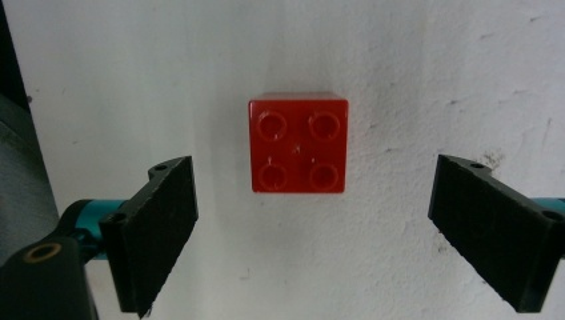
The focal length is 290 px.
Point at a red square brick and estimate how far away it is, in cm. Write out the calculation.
Location: (299, 144)
Opposite edges: (251, 145), (347, 145)
Apparent span = 347 − 251 = 96 px
Actual span ≈ 3.0 cm
Depth = focal length × actual span ÷ apparent span = 290 × 3.0 ÷ 96 = 9.1 cm
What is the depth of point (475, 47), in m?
0.123
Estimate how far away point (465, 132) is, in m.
0.133
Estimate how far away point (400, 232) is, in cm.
14.9
